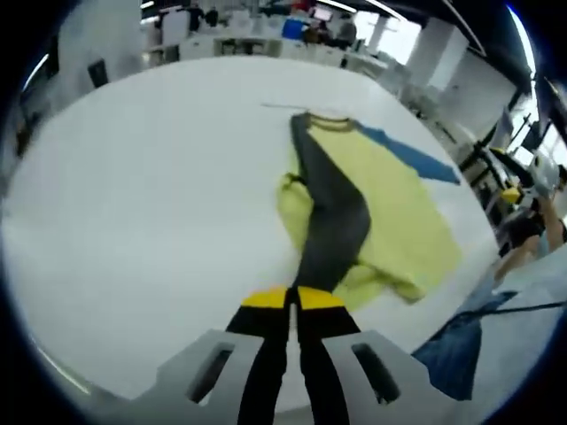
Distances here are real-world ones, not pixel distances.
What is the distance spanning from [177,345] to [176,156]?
294 mm

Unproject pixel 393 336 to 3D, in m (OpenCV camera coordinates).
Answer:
(0.142, 0.179, 0.183)

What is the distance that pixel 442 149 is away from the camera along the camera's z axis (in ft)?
1.909

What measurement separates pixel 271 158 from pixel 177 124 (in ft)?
0.775

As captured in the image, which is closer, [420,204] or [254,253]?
[254,253]

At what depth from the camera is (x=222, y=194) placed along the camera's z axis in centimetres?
25.8

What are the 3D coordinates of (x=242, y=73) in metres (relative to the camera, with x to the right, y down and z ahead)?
(-0.175, -0.485, 0.545)

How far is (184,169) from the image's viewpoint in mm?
269

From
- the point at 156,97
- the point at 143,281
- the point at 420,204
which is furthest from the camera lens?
the point at 156,97

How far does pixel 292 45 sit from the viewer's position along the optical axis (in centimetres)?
158.4

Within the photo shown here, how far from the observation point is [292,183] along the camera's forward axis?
285 millimetres

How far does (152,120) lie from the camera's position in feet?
1.074

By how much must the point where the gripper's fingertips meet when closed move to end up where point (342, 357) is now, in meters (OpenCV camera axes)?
(0.020, 0.000, -0.078)

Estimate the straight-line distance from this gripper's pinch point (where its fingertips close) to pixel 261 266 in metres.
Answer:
0.098

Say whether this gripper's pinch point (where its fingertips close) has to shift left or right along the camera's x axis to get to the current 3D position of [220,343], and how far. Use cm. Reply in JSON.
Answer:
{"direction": "left", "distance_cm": 2.4}

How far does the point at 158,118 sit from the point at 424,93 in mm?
3906

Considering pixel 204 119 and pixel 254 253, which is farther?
pixel 204 119

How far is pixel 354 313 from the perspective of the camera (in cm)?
19.8

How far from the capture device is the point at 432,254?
10.54 inches

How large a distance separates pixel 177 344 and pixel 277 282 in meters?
0.146

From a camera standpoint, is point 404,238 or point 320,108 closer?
point 404,238

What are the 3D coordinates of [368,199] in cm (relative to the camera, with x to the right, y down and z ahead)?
(13.3, -1.3, 30.3)

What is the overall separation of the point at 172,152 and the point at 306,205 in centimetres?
25.6

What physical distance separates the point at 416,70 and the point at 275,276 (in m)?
5.014

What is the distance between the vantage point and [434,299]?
0.724 feet

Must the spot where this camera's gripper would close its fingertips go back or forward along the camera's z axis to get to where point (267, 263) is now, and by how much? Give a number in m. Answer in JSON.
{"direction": "forward", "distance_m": 0.094}

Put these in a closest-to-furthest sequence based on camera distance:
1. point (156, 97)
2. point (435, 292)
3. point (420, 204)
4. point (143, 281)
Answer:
1. point (143, 281)
2. point (435, 292)
3. point (420, 204)
4. point (156, 97)
